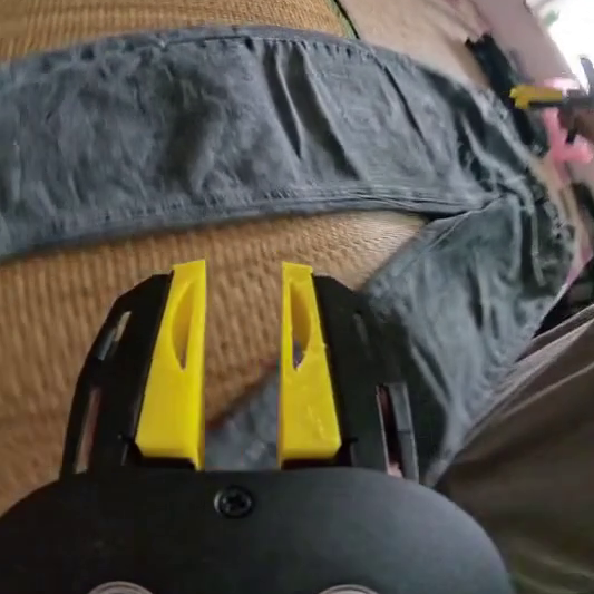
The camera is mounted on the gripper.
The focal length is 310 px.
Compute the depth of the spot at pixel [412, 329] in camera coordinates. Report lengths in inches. Approximately 14.7 inches.
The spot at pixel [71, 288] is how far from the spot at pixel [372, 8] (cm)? Approximately 85.9 centimetres.
